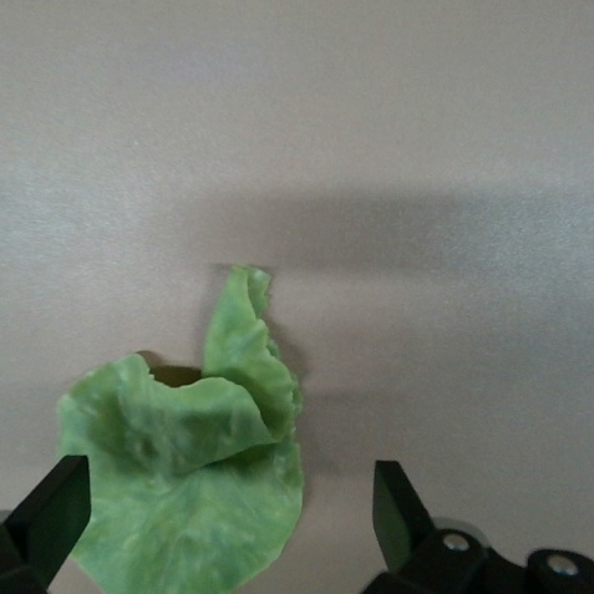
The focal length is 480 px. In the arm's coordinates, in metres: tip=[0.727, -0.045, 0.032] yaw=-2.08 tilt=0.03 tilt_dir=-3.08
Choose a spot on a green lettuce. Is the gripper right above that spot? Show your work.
Green lettuce: at (192, 482)
Spot straight below the gripper: (235, 458)
Gap right in the picture ≈ -0.018 m
Gap up in the picture ≈ -0.015 m
Picture right, in the arm's axes = (cos(yaw), sin(yaw)) = (cos(-2.08), sin(-2.08)) = (-0.487, -0.873)
Picture up, in the arm's axes = (-sin(yaw), cos(yaw)) = (0.873, -0.487)
Move = gap right × picture right + gap up × picture up = -0.018 × (-0.487, -0.873) + (-0.015) × (0.873, -0.487) = (-0.004, 0.023) m
Goal = tip + move = (0.727, -0.045) + (-0.004, 0.023) = (0.723, -0.022) m
Length of the move = √((-0.004)² + 0.023²) = 0.023 m
Lined up (within 0.02 m)? 0.023 ≥ 0.02, so no
